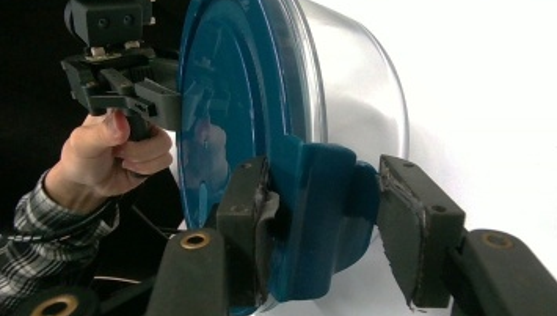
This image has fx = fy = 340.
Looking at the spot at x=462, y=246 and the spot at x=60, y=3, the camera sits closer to the spot at x=462, y=246.
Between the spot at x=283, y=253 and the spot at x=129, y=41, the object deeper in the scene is the spot at x=129, y=41.
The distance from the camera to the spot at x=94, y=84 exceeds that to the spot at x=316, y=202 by 0.14 m.
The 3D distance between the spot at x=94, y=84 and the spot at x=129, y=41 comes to 0.06 m.
